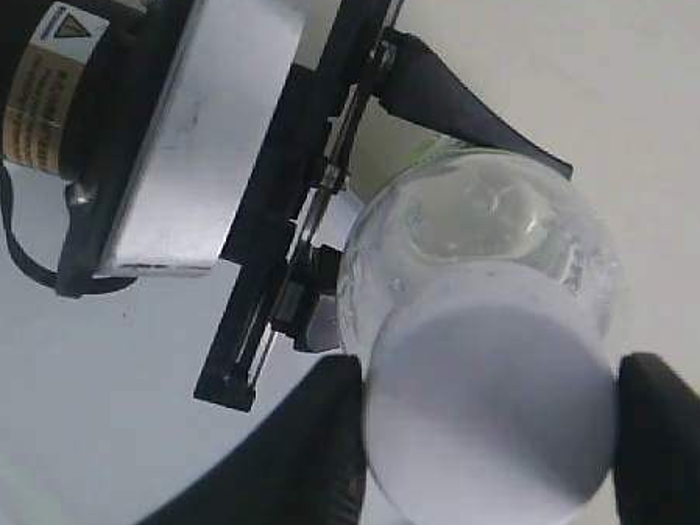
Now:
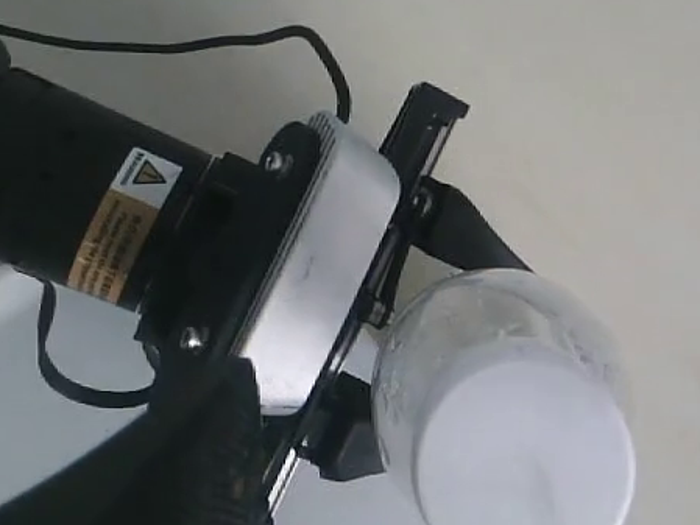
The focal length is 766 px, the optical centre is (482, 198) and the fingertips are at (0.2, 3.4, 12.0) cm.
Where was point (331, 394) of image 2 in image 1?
[305, 266]
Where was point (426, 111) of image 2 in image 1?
out of view
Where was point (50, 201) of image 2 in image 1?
out of view
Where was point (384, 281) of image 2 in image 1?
[341, 142]
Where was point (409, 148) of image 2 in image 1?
out of view
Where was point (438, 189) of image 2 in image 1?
[399, 40]
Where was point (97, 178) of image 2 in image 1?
[17, 33]
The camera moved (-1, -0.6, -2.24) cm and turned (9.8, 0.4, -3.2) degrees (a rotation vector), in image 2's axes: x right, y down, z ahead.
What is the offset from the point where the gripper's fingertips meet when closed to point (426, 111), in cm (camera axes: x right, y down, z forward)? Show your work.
In image 1: out of view, so can't triangulate
Depth by eye ≈ 26.7 cm
Right of the camera = (x − centre x) × depth / focal length = (426 − 482) × 26.7 / 766 = -2.0 cm
Down from the camera = (y − centre y) × depth / focal length = (111 − 198) × 26.7 / 766 = -3.0 cm
From the fingertips = (right, down, depth) − fingertips = (-2.0, -3.0, 26.7) − (0.2, 3.4, 12.0) = (-2.2, -6.4, 14.7) cm
Would the fingertips close on that exact spot? no
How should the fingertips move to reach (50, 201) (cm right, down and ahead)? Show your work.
In image 1: out of view, so can't triangulate
Depth by eye ≈ 22.7 cm
Right of the camera ≈ -12.6 cm
Down from the camera ≈ 0.1 cm
From the fingertips = (right, down, depth) − fingertips = (-12.6, 0.1, 22.7) − (0.2, 3.4, 12.0) = (-12.8, -3.3, 10.7) cm
Would the fingertips close on that exact spot? no
